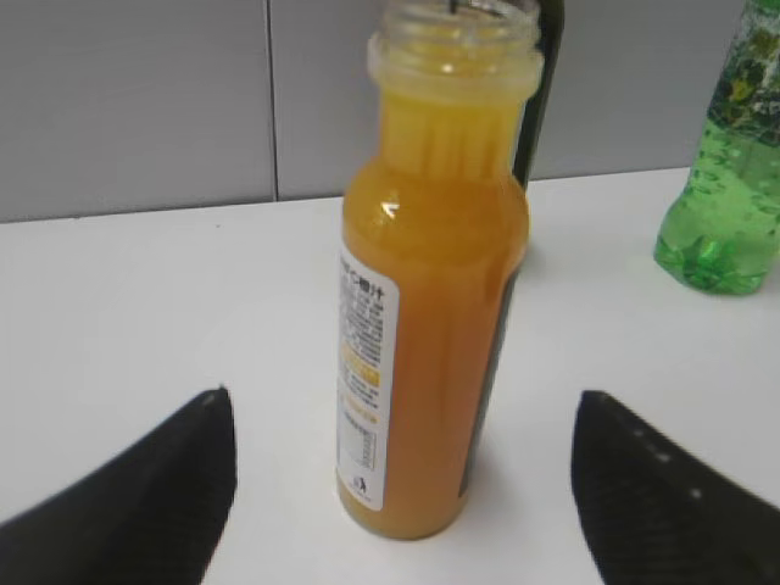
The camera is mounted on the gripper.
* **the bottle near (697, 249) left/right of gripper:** right
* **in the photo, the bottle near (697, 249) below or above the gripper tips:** above
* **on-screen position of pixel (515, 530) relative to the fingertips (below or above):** below
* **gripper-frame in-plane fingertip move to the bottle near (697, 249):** 0.17 metres to the right; 0.03 metres down
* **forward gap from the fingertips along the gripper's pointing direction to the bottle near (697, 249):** 0.23 metres
